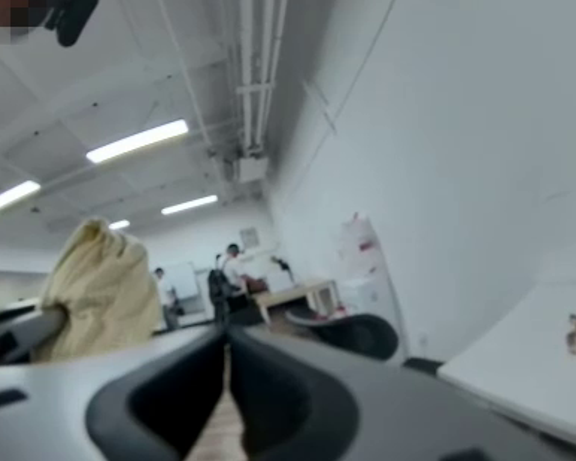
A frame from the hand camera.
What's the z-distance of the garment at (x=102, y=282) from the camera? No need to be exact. 18 cm
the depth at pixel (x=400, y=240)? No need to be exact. 156 cm
